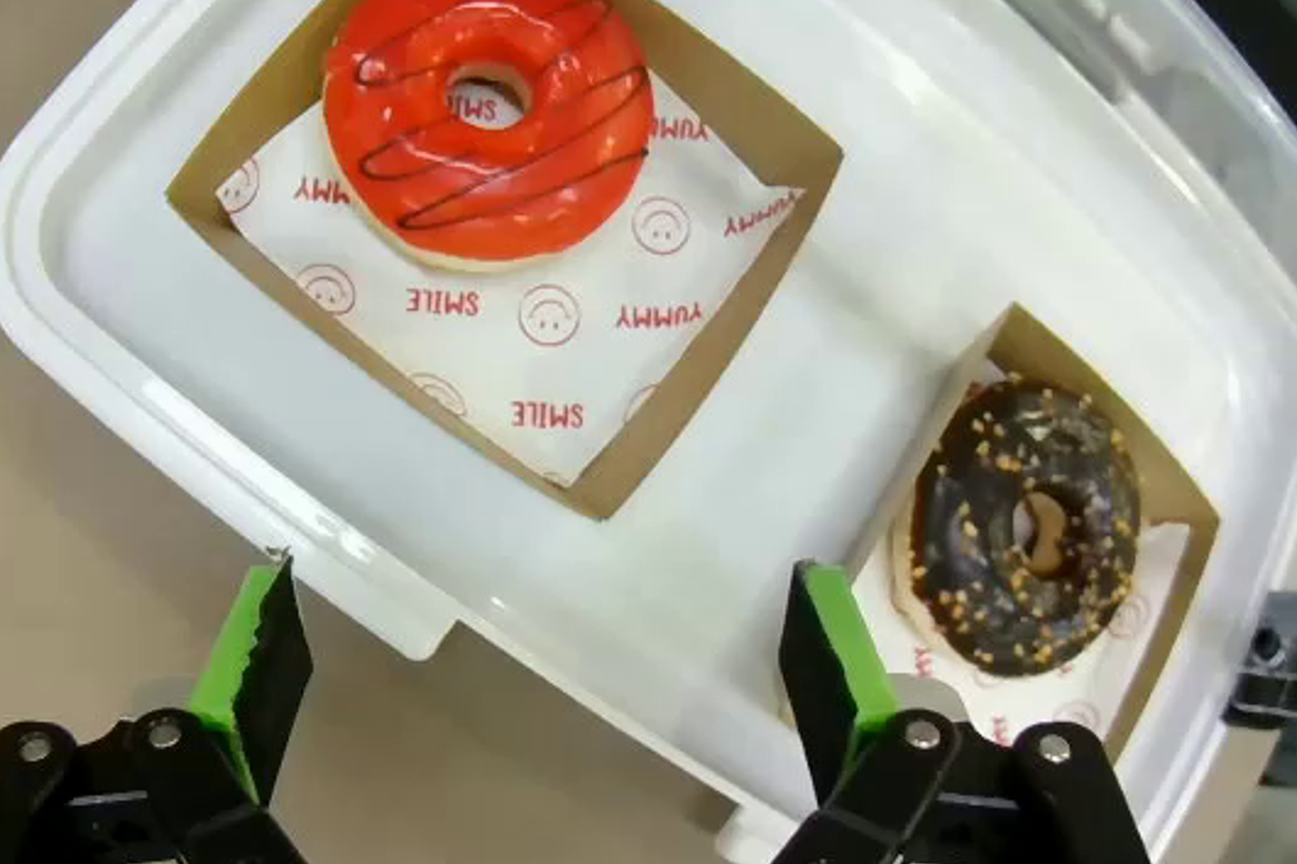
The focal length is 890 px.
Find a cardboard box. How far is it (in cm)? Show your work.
Position in the image: (772, 135)
Endpoints: (298, 28), (734, 351)
Size in the image = √((734 - 298)² + (351 - 28)²) = 543 px
Physical size ≈ 15.2 cm
Distance from the camera = focal length · physical size / size in the image = 890 · 15.2 / 543 = 24.9 cm
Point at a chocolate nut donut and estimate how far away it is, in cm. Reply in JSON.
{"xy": [1016, 542], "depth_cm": 24.6}
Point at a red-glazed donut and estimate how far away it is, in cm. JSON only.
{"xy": [471, 197], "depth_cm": 22.5}
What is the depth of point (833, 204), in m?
0.276
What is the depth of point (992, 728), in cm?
24.8
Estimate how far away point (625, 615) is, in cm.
24.4
